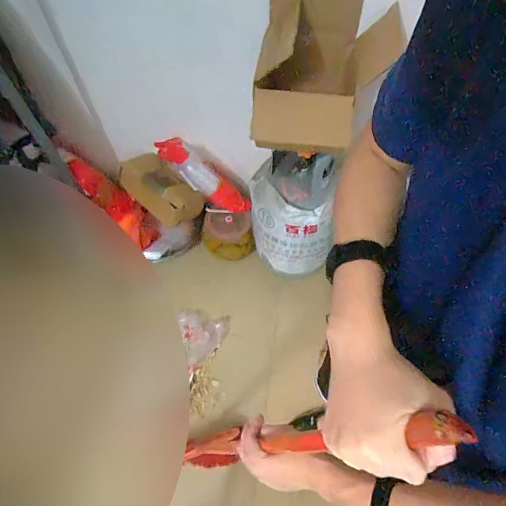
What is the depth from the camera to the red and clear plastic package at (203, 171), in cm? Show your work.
Edge pixels: (160, 141), (246, 211)
Real size parallel to the image plane ≈ 42.2 cm
Size in the image = sqrt((246 - 160)^2 + (211 - 141)^2) = 111 px
Focal length ≈ 370 px
Distance = focal length * real size / size in the image = 370 * 42.2 / 111 = 140.7 cm
